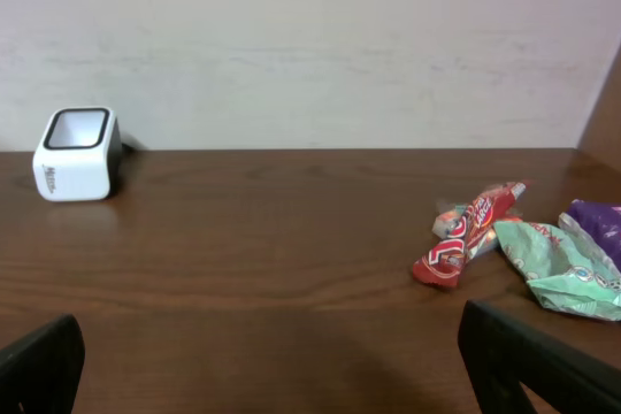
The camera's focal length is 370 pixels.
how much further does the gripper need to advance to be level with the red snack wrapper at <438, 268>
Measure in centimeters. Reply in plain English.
Only counting the approach direction, the red snack wrapper at <438, 268> is forward of the fingertip plane by 20.9 centimeters.

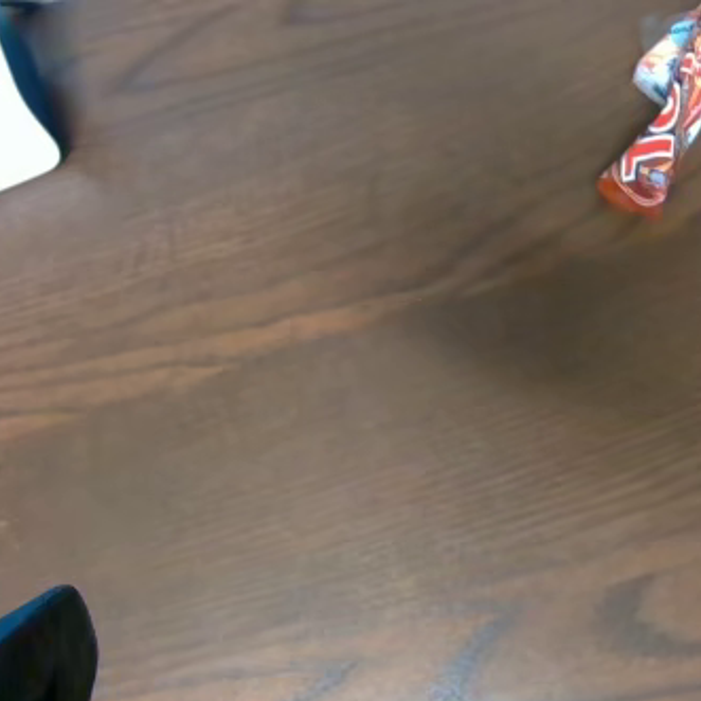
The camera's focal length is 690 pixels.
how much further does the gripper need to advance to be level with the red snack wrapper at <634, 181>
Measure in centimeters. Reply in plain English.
Only counting the approach direction, the red snack wrapper at <634, 181> is forward of the fingertip plane by 33.7 centimeters.

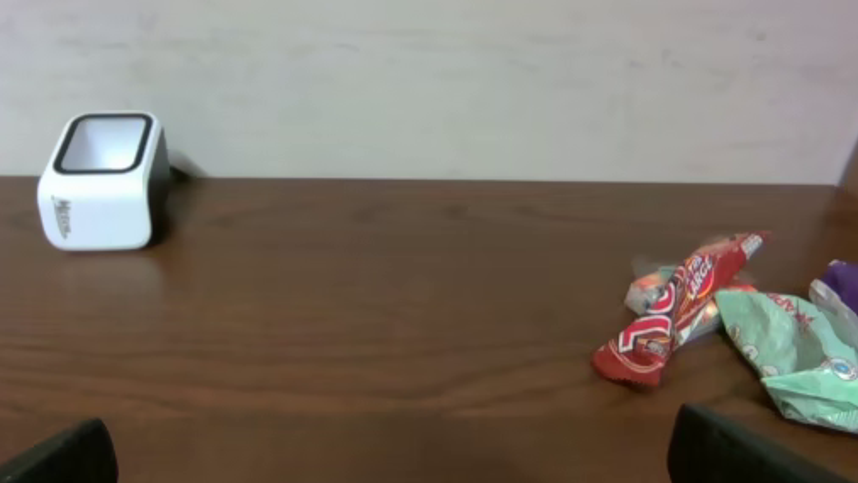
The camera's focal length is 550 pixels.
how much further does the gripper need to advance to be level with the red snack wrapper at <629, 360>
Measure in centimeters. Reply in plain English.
Only counting the approach direction, the red snack wrapper at <629, 360> is forward of the fingertip plane by 20.9 centimeters.

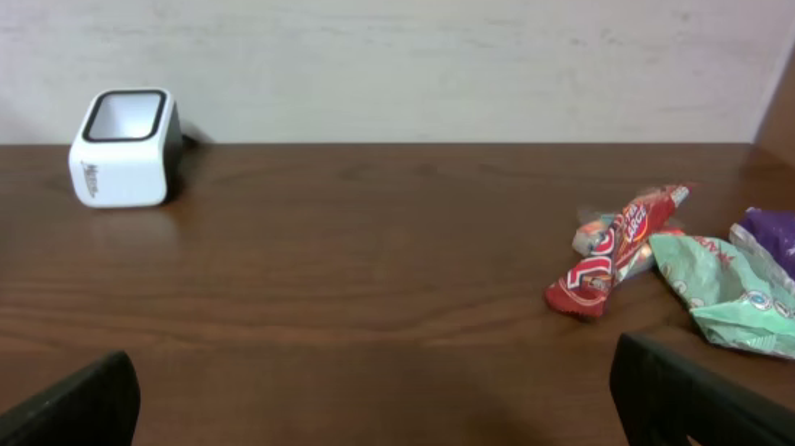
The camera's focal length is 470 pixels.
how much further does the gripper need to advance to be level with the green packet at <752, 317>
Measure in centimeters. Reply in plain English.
Only counting the approach direction, the green packet at <752, 317> is forward of the fingertip plane by 17.3 centimeters.

